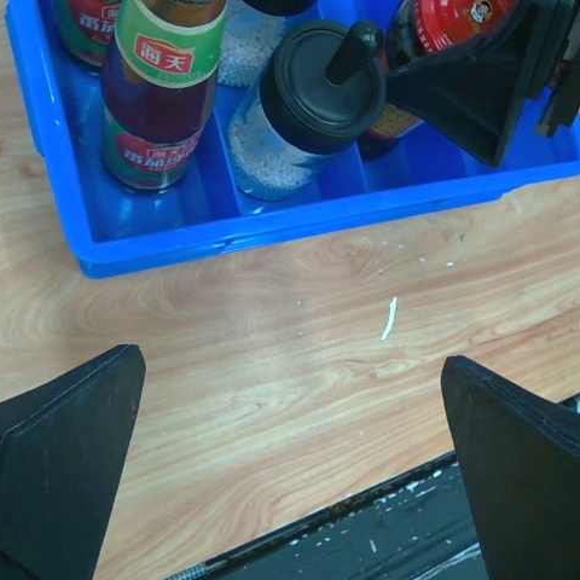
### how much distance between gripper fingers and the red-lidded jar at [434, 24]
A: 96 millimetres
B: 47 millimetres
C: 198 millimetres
C

